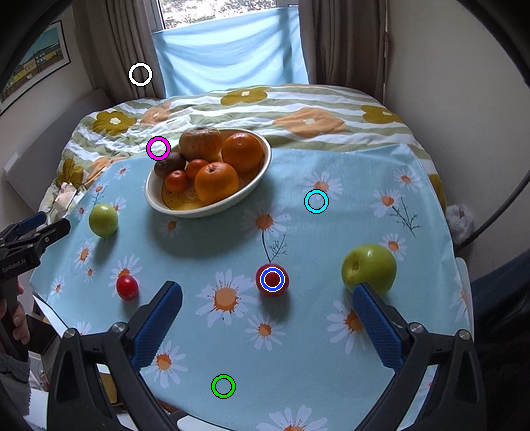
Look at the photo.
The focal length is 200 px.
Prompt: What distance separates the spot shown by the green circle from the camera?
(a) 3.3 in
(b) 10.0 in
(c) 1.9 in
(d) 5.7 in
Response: (d)

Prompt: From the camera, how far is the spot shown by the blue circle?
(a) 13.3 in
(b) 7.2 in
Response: (b)

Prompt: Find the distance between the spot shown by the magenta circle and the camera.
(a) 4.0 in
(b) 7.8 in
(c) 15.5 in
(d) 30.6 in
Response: (d)

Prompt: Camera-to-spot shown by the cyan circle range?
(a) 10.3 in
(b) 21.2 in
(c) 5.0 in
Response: (a)

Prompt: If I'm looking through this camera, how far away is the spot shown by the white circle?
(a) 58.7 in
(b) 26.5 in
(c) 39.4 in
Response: (c)

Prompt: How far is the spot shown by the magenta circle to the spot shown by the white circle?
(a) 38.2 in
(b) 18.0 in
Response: (a)

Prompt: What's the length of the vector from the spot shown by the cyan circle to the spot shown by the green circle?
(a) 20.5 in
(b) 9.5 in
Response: (b)

